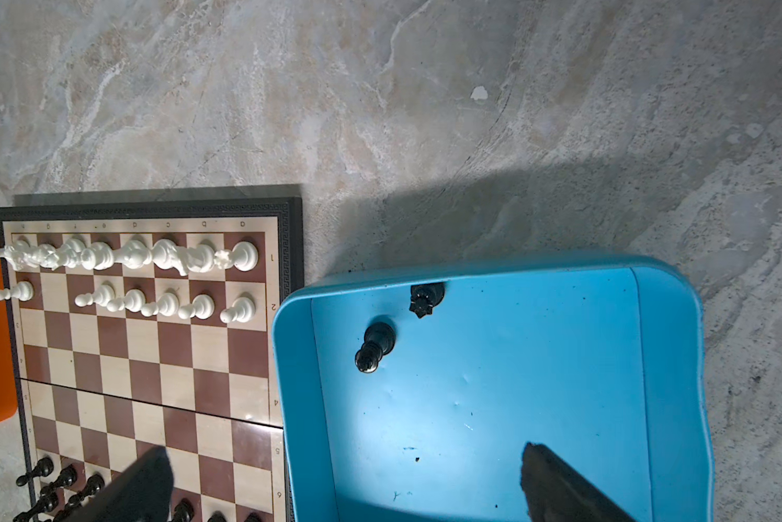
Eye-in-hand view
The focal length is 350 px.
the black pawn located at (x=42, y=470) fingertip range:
37.1 cm
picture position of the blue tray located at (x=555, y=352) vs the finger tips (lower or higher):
higher
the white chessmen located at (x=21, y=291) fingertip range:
34.2 cm
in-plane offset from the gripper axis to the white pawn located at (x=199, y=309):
left: 9.6 cm, then down: 4.7 cm
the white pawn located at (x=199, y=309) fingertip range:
17.7 cm
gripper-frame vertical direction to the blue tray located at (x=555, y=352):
down
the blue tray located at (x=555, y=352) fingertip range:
15.5 cm
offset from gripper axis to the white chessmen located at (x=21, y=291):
left: 27.1 cm, then down: 6.7 cm
